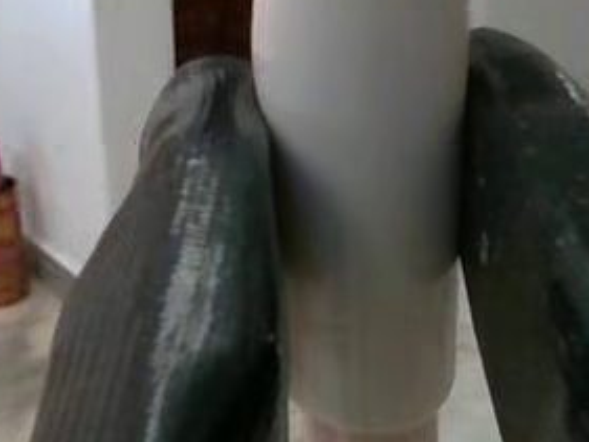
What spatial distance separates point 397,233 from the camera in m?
0.085

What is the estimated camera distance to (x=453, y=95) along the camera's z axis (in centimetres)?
8.0

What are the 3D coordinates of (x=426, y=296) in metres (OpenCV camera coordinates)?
(0.014, 0.008, 0.093)

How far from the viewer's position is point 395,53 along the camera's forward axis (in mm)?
75

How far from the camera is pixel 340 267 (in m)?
0.088

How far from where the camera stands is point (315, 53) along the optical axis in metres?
0.074

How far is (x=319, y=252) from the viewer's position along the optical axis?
0.286ft

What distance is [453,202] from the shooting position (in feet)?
0.279

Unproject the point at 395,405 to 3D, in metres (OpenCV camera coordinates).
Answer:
(0.012, 0.021, 0.105)

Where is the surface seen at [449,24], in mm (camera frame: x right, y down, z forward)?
(14, -18, 77)

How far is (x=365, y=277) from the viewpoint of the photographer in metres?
0.089

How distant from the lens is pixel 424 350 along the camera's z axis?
100mm
